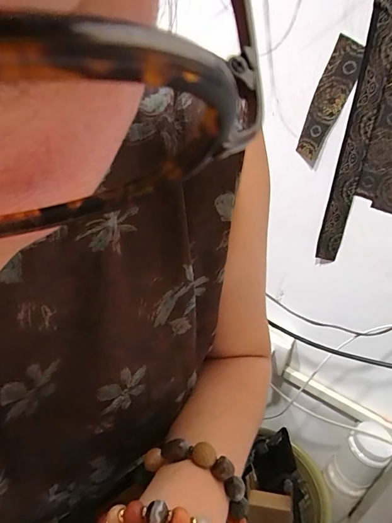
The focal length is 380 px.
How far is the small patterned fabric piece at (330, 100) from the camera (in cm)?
57.1
